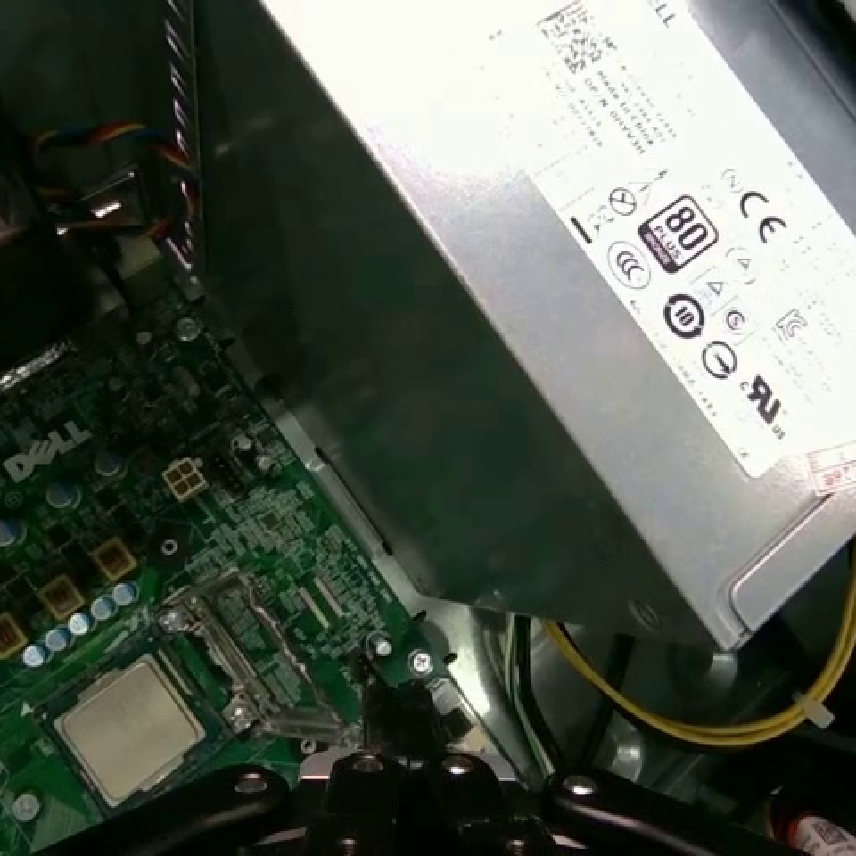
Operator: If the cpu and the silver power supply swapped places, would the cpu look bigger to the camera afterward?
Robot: Yes
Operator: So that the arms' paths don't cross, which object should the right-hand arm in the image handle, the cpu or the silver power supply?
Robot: The silver power supply
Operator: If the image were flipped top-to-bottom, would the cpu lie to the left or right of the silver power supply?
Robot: Left
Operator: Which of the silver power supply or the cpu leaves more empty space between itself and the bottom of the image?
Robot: The silver power supply
